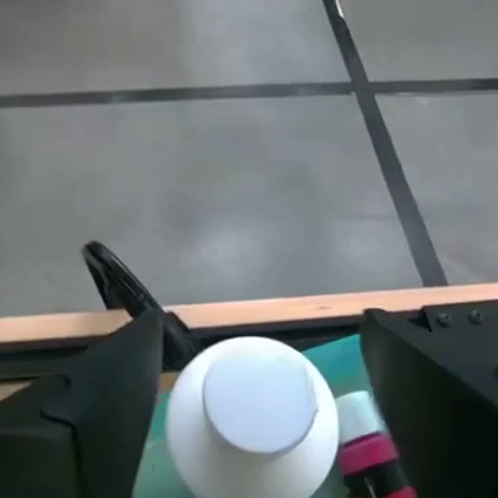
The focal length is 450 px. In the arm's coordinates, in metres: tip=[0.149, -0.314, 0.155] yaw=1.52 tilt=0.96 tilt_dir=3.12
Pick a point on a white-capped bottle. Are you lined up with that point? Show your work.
White-capped bottle: at (253, 403)
Going straight down, the gripper lands at: (270, 333)
Gap right in the picture ≈ -0.005 m
Gap up in the picture ≈ -0.017 m
Picture right, in the arm's axes = (cos(yaw), sin(yaw)) = (cos(1.52), sin(1.52)) = (0.051, 0.999)
Picture up, in the arm's axes = (-sin(yaw), cos(yaw)) = (-0.999, 0.051)
Move = gap right · picture right + gap up · picture up = -0.005 · (0.051, 0.999) + (-0.017) · (-0.999, 0.051) = (0.017, -0.006) m
Goal = tip + move = (0.149, -0.314) + (0.017, -0.006) = (0.166, -0.320) m
Distance to move = √(0.017² + (-0.006)²) = 0.018 m
Lined up (within 0.02 m)? 0.018 < 0.02, so yes
